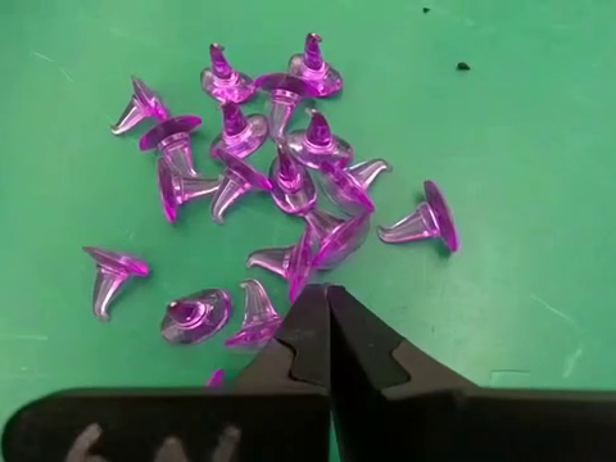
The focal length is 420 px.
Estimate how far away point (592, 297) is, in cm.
12.2
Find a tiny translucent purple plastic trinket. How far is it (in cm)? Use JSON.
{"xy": [311, 68], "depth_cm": 15.6}
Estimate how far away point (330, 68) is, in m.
0.160
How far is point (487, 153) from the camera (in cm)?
14.2
